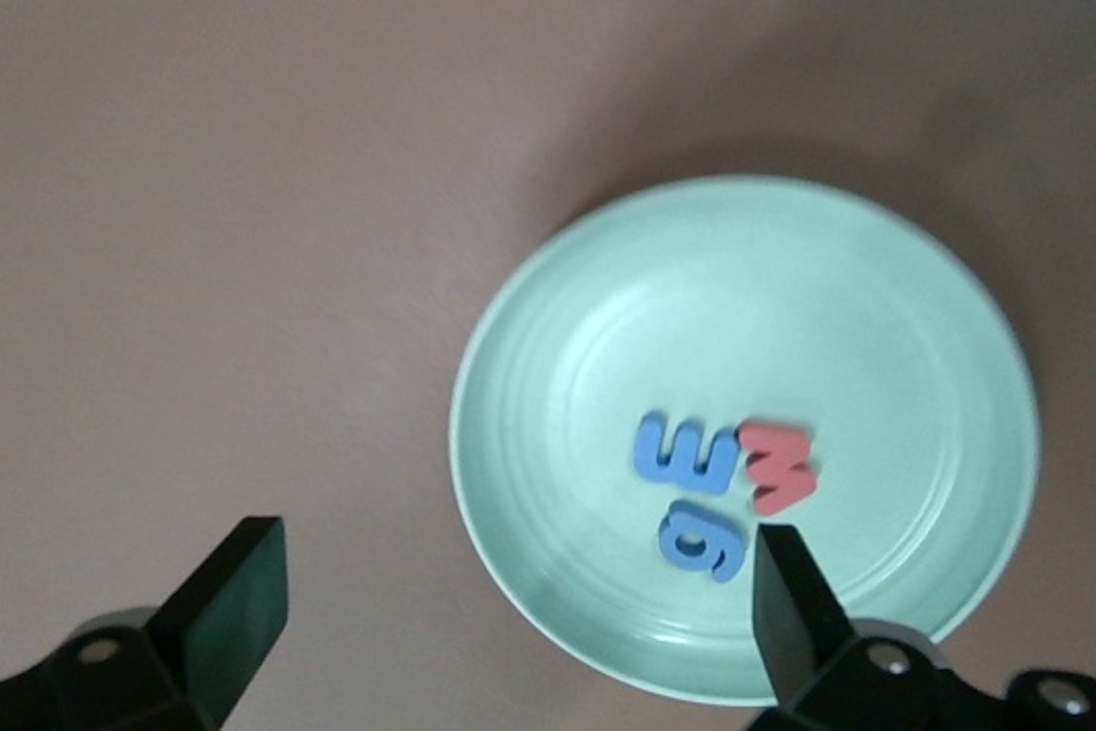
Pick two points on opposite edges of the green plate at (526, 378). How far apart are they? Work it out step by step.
Physical size ≈ 19.8 cm
Edge pixels: (470, 537), (1010, 334)
Size in the image = √((1010 − 470)² + (537 − 334)²) = 577 px
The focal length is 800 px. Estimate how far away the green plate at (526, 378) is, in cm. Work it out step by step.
Distance from the camera = focal length × physical size / size in the image = 800 × 19.8 / 577 = 27.5 cm
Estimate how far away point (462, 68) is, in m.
0.280
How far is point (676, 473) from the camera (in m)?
0.295
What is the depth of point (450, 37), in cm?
27.8
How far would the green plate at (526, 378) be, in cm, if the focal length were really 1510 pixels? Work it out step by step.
Distance from the camera = focal length × physical size / size in the image = 1510 × 19.8 / 577 = 51.8 cm
